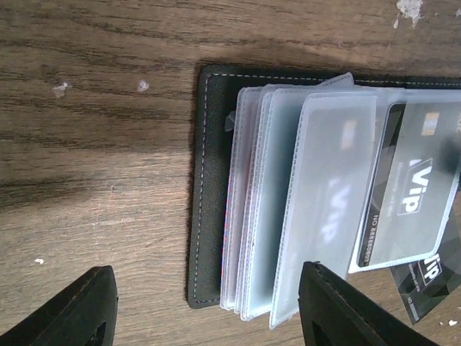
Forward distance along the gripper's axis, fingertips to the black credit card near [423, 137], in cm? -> Around 7.7 centimeters to go.
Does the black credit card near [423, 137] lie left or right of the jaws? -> For the black credit card near [423, 137], it's right.
